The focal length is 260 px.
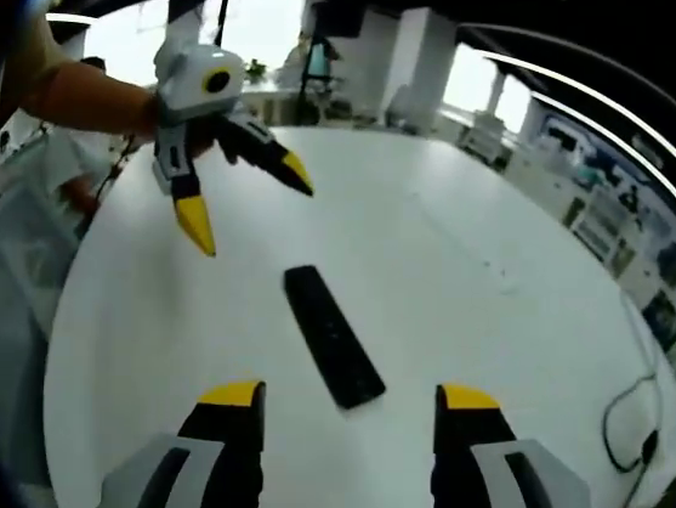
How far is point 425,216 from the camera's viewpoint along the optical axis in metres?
0.425

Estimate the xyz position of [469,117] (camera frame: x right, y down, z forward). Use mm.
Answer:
(1859, -1978, 2967)

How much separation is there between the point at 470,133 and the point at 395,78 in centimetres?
151.0

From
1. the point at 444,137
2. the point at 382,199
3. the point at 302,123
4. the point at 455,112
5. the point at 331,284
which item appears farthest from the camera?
the point at 455,112

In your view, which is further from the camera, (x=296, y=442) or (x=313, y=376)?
(x=313, y=376)

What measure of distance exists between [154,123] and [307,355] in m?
0.256

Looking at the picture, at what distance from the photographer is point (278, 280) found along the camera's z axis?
0.871 feet

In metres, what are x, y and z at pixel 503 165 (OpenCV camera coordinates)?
(1.764, -0.961, 2.239)

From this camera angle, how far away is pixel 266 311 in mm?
233

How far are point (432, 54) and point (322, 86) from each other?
221.7 centimetres

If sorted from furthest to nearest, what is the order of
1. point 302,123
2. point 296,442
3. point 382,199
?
point 302,123 → point 382,199 → point 296,442

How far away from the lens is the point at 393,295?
27.5 centimetres

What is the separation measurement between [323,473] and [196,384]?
119 mm

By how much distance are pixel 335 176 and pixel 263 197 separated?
162mm

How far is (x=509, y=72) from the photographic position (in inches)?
115.46

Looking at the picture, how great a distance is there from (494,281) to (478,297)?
0.058 metres

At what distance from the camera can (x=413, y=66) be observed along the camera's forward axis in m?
2.763

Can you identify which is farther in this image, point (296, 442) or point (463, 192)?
point (463, 192)

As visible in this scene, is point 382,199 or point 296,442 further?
point 382,199

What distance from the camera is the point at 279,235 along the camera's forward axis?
0.322m

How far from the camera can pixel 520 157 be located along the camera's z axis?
6.457 ft

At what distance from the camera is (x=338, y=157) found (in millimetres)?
576

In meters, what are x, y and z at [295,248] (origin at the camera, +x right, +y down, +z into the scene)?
(-0.051, -0.007, 0.309)
